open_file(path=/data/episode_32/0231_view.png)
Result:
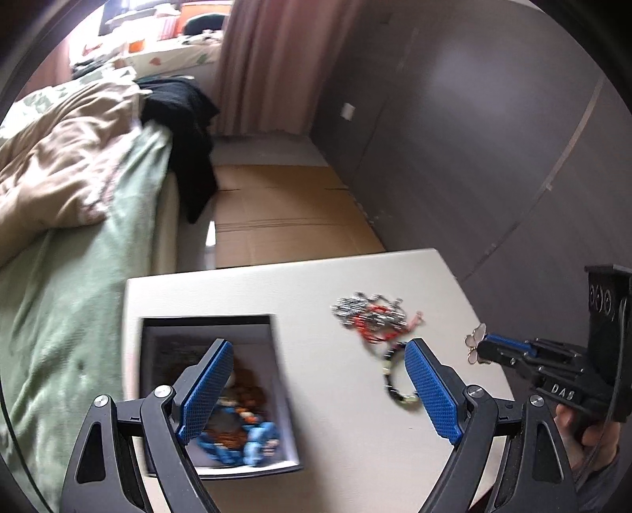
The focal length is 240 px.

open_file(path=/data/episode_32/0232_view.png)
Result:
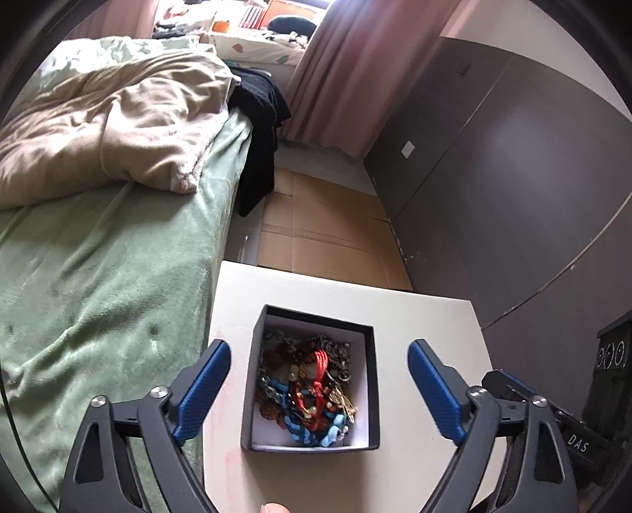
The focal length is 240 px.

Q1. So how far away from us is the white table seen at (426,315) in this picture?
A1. About 0.344 m.

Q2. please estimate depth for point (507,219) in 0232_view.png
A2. About 0.618 m.

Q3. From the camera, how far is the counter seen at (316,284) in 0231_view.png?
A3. About 0.274 m.

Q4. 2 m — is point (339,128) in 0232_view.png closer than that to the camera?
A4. Yes.

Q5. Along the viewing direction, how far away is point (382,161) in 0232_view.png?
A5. About 1.401 m.

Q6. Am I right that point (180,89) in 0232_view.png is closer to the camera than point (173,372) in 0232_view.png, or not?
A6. No.

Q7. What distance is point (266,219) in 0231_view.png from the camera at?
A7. About 0.954 m.

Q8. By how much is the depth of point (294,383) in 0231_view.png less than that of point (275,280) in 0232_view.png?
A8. 0.077 m.

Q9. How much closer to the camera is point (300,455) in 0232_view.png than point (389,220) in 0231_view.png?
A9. 0.786 m.

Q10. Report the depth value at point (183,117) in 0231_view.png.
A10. About 0.507 m.

